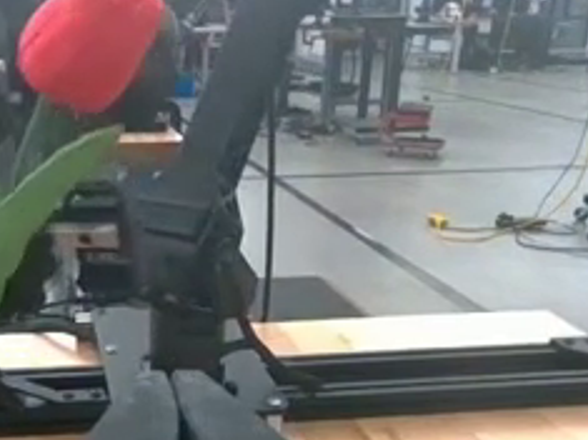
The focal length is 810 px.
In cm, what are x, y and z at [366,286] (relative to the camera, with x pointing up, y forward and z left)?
(-25.9, 327.3, -26.0)

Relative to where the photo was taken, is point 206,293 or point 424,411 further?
point 424,411

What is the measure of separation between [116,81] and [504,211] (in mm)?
4174

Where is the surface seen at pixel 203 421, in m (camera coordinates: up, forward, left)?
(-0.022, 0.086, 0.010)

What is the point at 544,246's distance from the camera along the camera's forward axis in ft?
12.958

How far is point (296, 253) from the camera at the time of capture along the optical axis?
3607 mm

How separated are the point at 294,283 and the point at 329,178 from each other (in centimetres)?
175.4

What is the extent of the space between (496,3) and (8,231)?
523.1 centimetres

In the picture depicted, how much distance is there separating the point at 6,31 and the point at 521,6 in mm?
5164

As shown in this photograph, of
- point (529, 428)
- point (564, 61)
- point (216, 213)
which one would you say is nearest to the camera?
point (216, 213)

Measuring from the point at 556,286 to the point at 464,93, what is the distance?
98.10 inches

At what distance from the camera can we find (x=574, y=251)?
12.770ft

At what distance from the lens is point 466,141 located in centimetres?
543.1

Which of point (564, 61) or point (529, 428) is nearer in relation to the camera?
point (529, 428)

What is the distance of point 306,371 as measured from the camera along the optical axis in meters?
0.652

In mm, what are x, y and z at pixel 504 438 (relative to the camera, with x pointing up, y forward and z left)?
(-157, 618, -144)

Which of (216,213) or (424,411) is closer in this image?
(216,213)

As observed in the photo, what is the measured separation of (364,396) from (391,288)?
104.44 inches

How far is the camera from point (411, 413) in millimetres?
639

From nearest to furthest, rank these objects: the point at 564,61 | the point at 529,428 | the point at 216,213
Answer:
the point at 216,213, the point at 529,428, the point at 564,61

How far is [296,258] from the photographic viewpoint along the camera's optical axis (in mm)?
3529

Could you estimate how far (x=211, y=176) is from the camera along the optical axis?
0.550 meters

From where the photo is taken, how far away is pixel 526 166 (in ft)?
16.952
